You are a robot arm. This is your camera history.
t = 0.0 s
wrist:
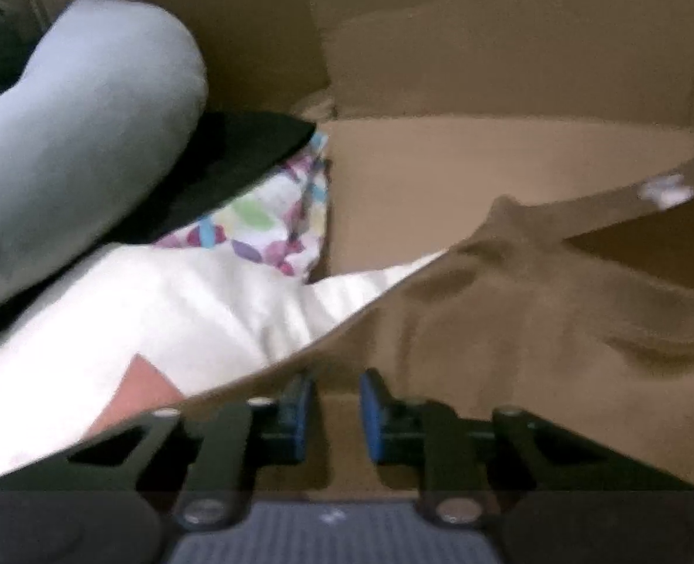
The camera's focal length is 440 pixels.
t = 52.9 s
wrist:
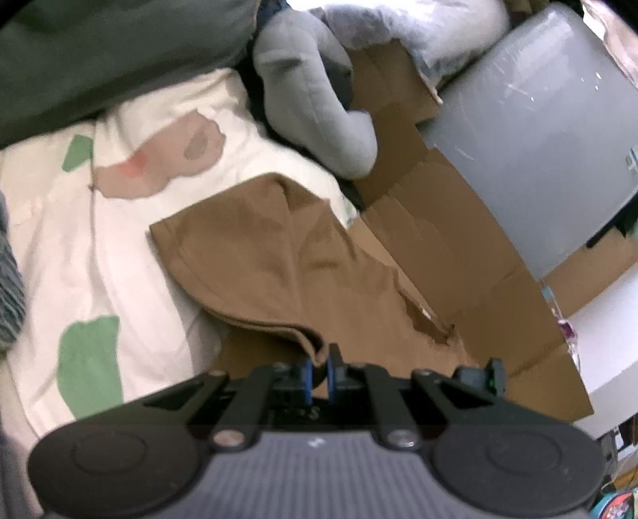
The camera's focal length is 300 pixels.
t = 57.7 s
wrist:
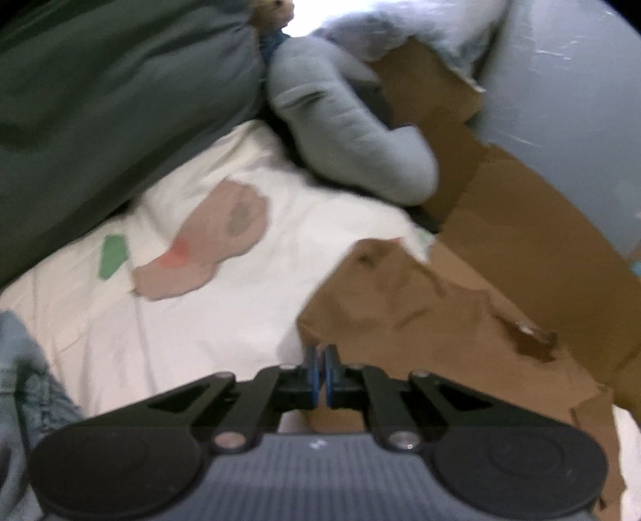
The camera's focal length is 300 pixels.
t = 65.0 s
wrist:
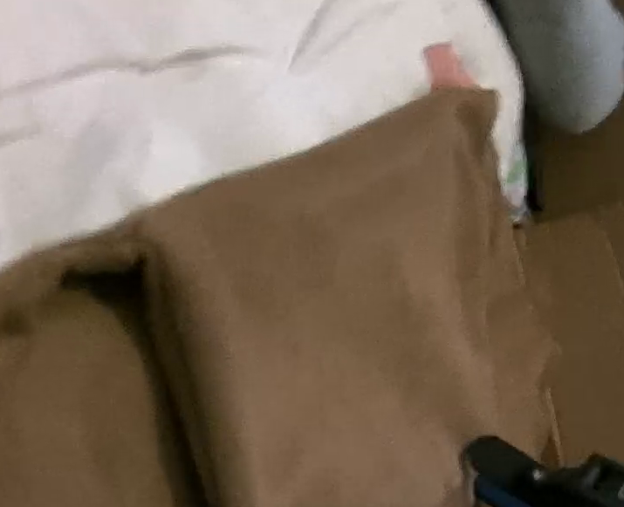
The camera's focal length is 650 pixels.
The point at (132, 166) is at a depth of 160 millimeters.
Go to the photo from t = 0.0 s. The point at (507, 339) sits 156 millimeters from the camera.
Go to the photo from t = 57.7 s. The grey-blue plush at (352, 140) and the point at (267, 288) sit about 201 millimeters from each other.
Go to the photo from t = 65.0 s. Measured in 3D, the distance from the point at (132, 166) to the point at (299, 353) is 65 millimeters.
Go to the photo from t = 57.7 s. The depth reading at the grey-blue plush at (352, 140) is 324 millimeters.
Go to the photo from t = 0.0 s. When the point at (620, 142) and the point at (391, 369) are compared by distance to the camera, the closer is the point at (391, 369).
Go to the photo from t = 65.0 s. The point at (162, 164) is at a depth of 170 millimeters.
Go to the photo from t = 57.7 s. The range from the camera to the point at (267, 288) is 245 millimeters.
